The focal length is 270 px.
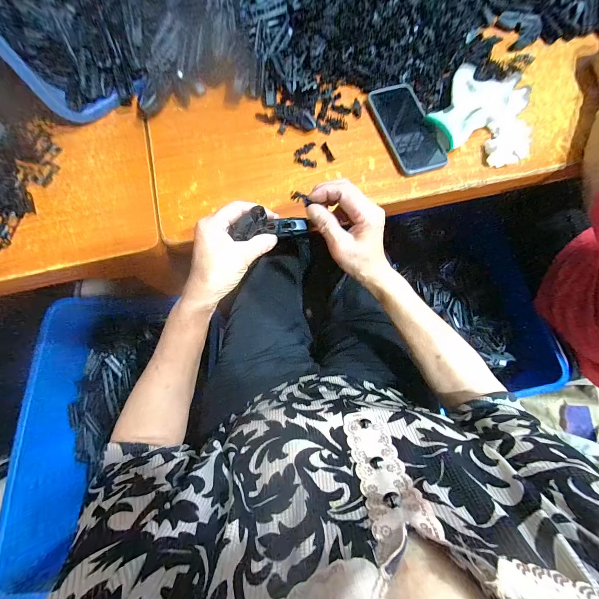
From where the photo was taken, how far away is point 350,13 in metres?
0.45

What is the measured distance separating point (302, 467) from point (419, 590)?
99 mm

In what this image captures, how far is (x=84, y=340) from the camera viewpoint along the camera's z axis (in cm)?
73.6

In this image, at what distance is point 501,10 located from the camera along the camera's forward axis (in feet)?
1.69

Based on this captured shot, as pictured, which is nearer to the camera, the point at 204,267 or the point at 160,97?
the point at 204,267

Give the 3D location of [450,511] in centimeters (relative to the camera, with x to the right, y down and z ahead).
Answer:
(10.0, 14.1, 18.0)

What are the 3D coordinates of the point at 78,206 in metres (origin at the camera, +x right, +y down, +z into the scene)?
(-0.328, -0.138, 0.402)

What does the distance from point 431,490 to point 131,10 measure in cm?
70.9

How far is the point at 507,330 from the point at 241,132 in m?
0.82

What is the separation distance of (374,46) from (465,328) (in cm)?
67.2

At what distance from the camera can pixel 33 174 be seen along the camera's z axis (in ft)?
1.36

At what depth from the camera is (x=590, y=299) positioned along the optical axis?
0.55m

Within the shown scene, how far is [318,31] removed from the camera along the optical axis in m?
0.46

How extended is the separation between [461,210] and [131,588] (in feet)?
3.00

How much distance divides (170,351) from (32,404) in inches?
23.12

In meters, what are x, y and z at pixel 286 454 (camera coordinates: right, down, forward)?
(-0.010, 0.130, 0.227)

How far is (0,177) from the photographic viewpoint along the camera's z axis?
402 millimetres

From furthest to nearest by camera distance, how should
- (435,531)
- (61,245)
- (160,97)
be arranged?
(160,97) → (61,245) → (435,531)

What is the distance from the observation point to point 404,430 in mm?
251

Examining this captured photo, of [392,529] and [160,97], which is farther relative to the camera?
[160,97]

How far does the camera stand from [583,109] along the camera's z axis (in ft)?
1.54

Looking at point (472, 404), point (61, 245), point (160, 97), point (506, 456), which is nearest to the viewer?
point (506, 456)

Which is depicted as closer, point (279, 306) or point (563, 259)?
point (279, 306)
